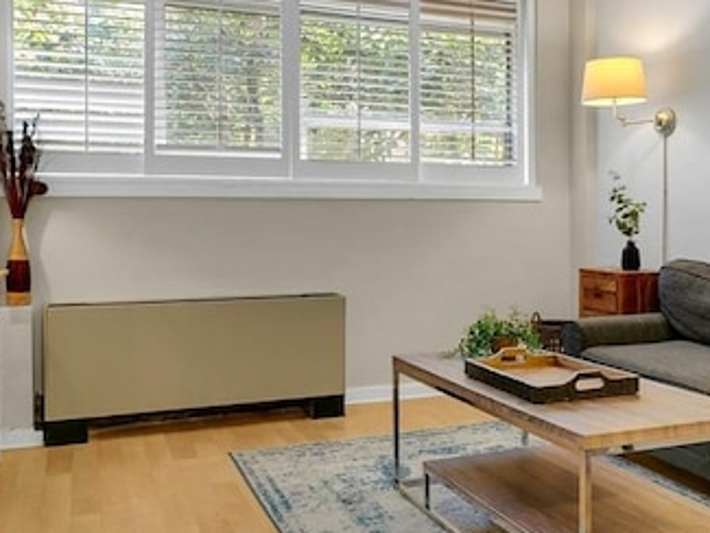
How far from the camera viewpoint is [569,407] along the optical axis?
229 cm

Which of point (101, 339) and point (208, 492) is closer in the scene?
point (208, 492)

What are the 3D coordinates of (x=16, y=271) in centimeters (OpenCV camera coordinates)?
(-160, 2, 377)

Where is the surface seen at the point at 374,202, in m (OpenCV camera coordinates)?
(0.12, -0.38, 4.54)

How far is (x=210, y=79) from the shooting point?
421cm

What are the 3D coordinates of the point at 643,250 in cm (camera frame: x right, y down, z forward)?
(169, -10, 447)

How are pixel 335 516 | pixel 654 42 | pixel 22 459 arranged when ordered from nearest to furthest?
pixel 335 516 → pixel 22 459 → pixel 654 42

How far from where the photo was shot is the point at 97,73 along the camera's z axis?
4.03 m

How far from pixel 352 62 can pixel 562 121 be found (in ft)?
4.79

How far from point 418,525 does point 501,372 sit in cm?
64

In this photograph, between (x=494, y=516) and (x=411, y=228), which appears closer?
(x=494, y=516)

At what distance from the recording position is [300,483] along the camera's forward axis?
3212 mm

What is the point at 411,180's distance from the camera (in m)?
4.66

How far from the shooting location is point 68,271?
3998 mm

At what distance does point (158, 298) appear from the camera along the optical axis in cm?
416

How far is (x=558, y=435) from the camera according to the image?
81.5 inches

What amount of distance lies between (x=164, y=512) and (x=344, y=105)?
2473mm

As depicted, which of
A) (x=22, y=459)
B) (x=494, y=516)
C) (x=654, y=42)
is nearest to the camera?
(x=494, y=516)

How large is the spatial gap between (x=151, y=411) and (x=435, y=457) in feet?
4.76

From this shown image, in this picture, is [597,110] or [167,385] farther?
[597,110]

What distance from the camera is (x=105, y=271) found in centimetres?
406

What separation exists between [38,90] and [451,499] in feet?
9.16

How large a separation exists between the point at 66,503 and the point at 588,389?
202 centimetres
